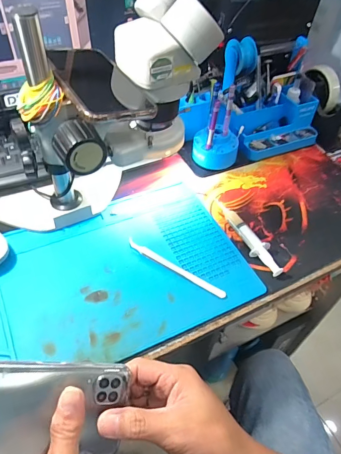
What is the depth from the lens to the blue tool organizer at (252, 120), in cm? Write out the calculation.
Opposite edges: (181, 110), (316, 109)
Physical span across the view ≈ 23.7 cm
Span in the image = √((316 - 181)² + (110 - 109)²) = 135 px
Focal length ≈ 360 px
Distance = focal length × physical span / span in the image = 360 × 23.7 / 135 = 63.2 cm
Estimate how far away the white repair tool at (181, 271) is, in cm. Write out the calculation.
Opposite edges: (129, 243), (226, 297)
Physical span across the view ≈ 14.8 cm
Span in the image = √((226 - 129)² + (297 - 243)²) = 111 px
Distance = focal length × physical span / span in the image = 360 × 14.8 / 111 = 48.0 cm
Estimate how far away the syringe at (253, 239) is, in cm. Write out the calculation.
Opposite edges: (216, 199), (281, 274)
Physical span across the view ≈ 14.3 cm
Span in the image = √((281 - 216)² + (274 - 199)²) = 99 px
Distance = focal length × physical span / span in the image = 360 × 14.3 / 99 = 52.0 cm
